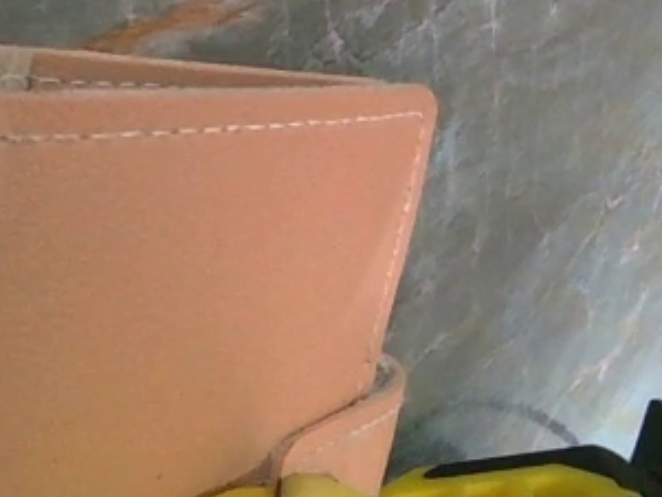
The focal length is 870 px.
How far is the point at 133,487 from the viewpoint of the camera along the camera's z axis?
7.9 centimetres

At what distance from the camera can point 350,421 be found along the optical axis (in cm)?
10.6

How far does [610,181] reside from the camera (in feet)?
0.740

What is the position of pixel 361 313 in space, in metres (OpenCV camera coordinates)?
(0.004, 0.008, 0.103)

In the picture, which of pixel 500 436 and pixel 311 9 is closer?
pixel 311 9

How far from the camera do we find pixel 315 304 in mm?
94

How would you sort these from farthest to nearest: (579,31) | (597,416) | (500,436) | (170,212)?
(597,416) > (500,436) > (579,31) > (170,212)

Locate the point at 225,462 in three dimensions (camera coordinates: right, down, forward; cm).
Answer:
(-1.1, 2.2, 8.9)

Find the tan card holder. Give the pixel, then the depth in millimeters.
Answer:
(89, 361), 69 millimeters

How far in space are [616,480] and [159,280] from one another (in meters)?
0.117

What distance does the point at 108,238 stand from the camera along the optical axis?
67mm

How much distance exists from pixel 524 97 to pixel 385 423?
7.8 centimetres

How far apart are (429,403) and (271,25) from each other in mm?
107

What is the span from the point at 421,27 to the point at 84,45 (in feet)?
0.199

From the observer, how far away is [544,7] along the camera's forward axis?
158 millimetres

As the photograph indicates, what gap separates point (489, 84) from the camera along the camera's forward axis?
0.153 m

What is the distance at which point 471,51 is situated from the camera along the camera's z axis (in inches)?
5.64

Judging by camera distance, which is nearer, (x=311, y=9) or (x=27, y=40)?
(x=27, y=40)
